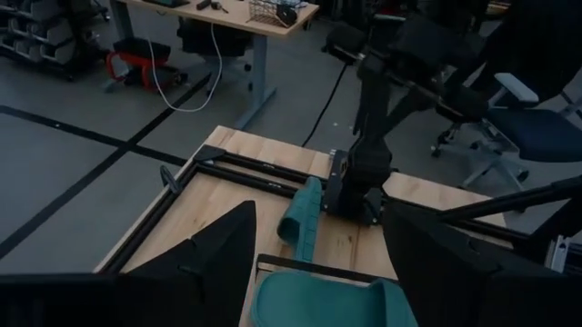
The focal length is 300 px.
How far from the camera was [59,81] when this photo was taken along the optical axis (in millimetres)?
2662

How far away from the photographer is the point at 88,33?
2798mm

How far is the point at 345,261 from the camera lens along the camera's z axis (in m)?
0.56

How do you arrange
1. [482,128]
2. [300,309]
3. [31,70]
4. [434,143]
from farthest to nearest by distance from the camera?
[31,70] → [434,143] → [482,128] → [300,309]

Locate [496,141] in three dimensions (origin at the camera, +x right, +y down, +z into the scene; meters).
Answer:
(1.381, -0.169, 1.977)

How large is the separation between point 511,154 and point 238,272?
2.57m

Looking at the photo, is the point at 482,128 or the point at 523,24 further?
the point at 482,128

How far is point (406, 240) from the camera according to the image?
0.09 m

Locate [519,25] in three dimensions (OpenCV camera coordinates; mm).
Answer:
(1376, -853, 1768)

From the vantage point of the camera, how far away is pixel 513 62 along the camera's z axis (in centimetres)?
179.7

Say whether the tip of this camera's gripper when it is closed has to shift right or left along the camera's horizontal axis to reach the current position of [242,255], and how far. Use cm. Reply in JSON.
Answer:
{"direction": "left", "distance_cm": 2.5}

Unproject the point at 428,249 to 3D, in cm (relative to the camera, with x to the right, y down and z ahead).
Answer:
(3.5, 2.2, 7.6)

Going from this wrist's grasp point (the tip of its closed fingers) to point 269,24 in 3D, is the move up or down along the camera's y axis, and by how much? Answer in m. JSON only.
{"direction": "up", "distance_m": 0.992}

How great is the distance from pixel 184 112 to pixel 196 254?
2.66 m

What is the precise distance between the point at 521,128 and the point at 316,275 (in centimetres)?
189.5

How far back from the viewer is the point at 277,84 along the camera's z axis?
3098 mm

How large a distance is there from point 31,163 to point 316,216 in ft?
7.18

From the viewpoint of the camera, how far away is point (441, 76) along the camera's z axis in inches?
12.46

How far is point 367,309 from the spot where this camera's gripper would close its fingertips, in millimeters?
265

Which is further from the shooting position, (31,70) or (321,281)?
(31,70)

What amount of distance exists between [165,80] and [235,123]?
0.92m

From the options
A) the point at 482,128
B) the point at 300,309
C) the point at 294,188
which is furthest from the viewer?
the point at 482,128

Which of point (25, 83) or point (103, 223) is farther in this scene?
point (25, 83)

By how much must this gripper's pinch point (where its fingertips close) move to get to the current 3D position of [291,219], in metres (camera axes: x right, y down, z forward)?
(-0.013, 0.074, 0.405)

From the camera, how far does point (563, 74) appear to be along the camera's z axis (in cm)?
170.0

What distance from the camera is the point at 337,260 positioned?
56.0 centimetres

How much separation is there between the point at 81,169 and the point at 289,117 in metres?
1.60
